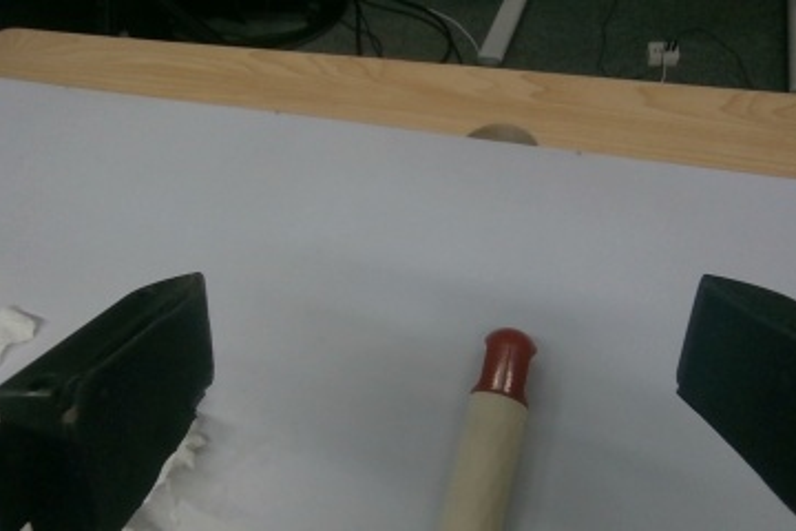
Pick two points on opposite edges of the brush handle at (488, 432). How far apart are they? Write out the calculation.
Physical size ≈ 2.3 cm
Endpoints: (465, 427), (523, 440)
Apparent size = √((523 - 465)² + (440 - 427)²) = 59 px
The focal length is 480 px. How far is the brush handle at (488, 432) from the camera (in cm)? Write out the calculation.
Distance = focal length × physical size / apparent size = 480 × 2.3 / 59 = 18.7 cm
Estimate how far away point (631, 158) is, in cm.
27.0
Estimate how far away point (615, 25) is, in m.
1.39
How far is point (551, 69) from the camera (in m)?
1.31
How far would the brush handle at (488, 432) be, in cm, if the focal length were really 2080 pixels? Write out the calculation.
Distance = focal length × physical size / apparent size = 2080 × 2.3 / 59 = 81.1 cm
